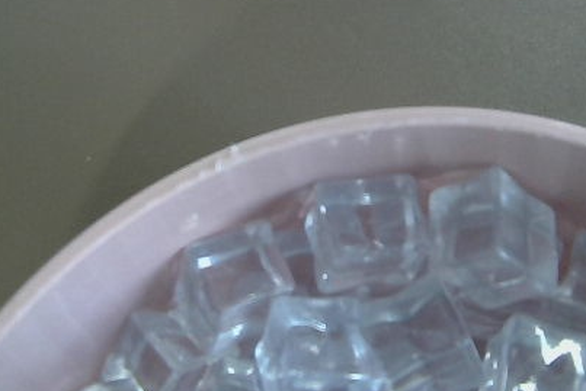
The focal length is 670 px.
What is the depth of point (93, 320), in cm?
14.1
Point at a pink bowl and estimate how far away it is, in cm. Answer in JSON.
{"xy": [44, 345], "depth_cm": 12.8}
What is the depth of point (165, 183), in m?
0.120
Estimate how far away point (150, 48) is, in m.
0.226
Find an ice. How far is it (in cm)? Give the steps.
Location: (493, 228)
Endpoints: (485, 172), (506, 304)
Size in pixels = sqrt((506 - 485)**2 + (304 - 172)**2) = 134 px
Physical size ~ 3.1 cm
Depth = focal length * physical size / size in pixels = 670 * 3.1 / 134 = 15.5 cm
